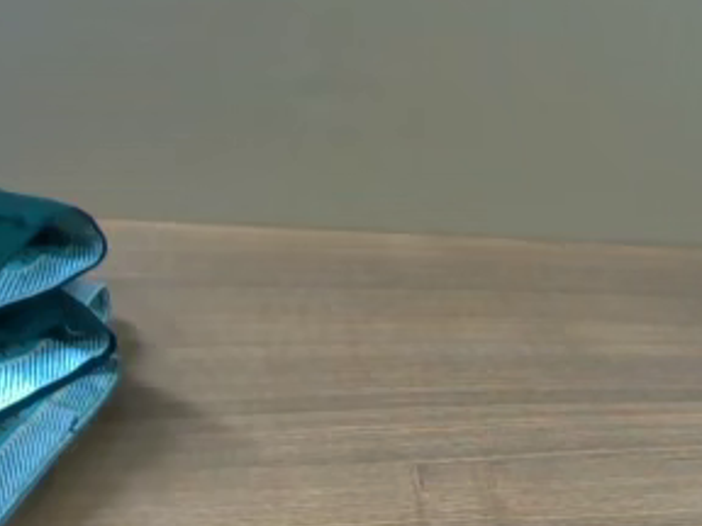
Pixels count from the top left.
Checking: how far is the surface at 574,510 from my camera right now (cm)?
Around 35.3 centimetres.
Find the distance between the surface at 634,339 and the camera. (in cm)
Estimated at 50.0 centimetres.
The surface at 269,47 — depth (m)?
It's 0.560 metres away.
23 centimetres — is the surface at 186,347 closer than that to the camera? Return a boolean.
False
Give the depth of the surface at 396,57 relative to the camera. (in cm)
That's 56.6 centimetres.
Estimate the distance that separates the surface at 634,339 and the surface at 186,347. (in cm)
Roughly 27.9 centimetres in a straight line.
